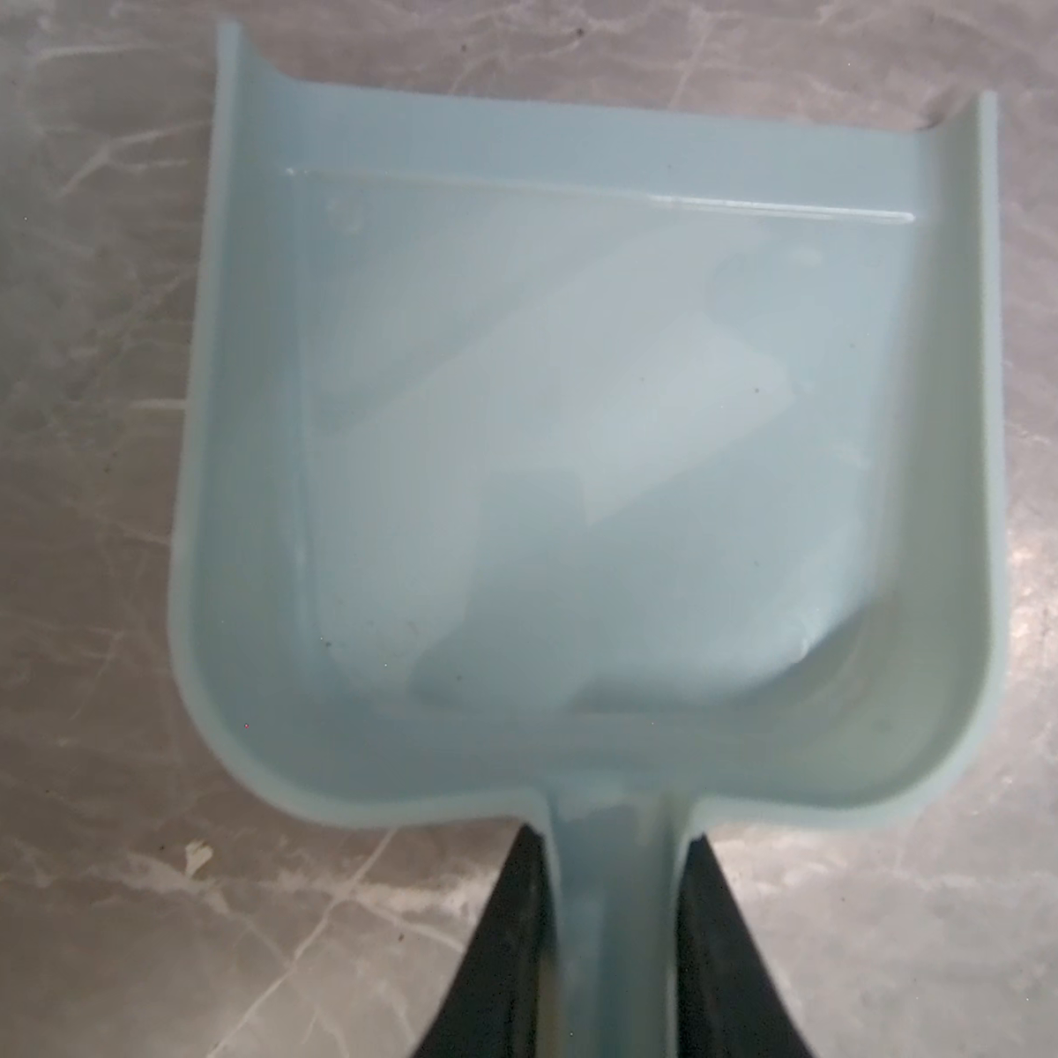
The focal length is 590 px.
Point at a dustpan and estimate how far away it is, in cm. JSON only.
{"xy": [587, 526], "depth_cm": 11.1}
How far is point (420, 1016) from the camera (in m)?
0.130
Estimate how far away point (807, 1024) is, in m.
0.127
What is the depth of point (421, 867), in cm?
12.7
